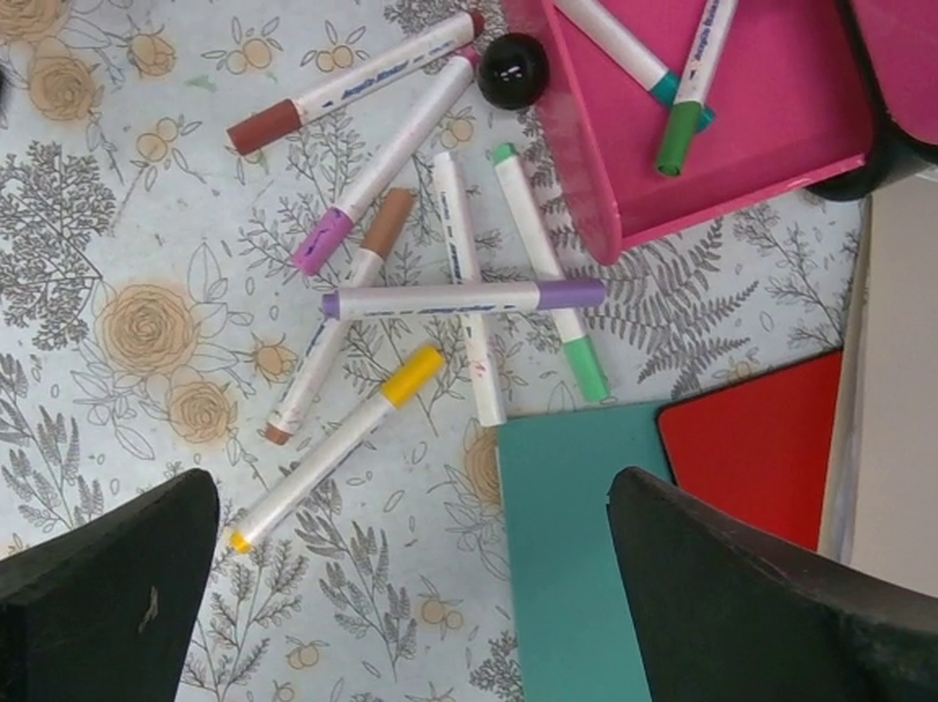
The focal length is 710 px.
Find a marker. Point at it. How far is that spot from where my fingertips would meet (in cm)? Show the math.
Where the fingertips would meet: pixel (412, 484), depth ≈ 14.9 cm
Marker: pixel (421, 366), depth ≈ 31.0 cm
Ahead = object depth − fingertip depth = 31.0 − 14.9 = 16.1 cm
Right of the fingertips ≈ 0.3 cm
Down from the fingertips ≈ -3.2 cm
Total distance = √(ahead² + right² + down²) = √(16.1² + 0.3² + (-3.2)²) = 16.4 cm
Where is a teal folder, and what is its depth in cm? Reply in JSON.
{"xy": [564, 450], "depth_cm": 32.8}
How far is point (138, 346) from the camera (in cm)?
30.2
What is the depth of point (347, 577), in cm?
32.0
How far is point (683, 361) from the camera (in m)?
0.338
